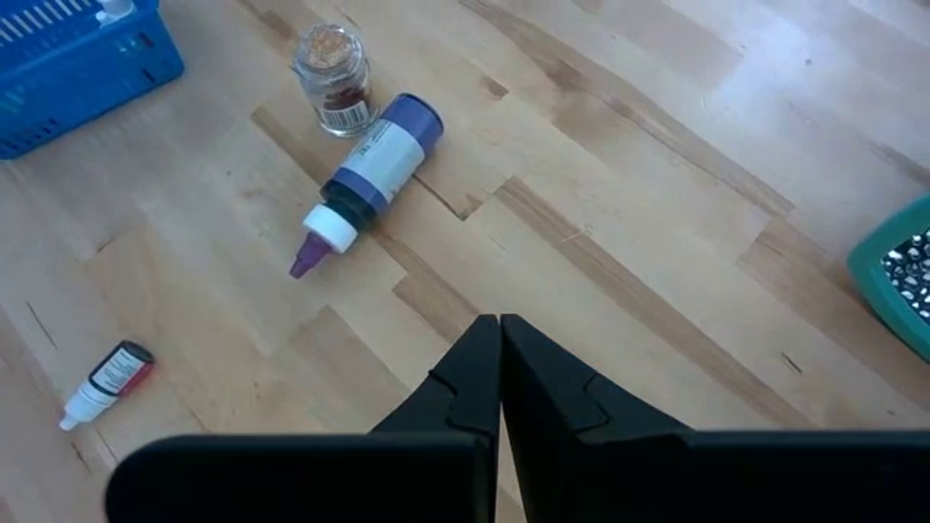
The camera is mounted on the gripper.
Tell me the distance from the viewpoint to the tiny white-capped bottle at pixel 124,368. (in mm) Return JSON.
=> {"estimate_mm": 238}
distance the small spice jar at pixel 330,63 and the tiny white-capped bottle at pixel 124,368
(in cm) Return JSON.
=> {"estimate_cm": 19.1}
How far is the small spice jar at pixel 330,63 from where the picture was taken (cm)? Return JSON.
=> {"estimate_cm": 25.0}
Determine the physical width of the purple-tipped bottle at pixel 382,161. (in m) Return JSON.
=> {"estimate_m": 0.032}
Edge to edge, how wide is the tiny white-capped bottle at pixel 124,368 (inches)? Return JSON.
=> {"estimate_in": 0.7}
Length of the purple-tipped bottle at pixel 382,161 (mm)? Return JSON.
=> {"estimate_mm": 121}
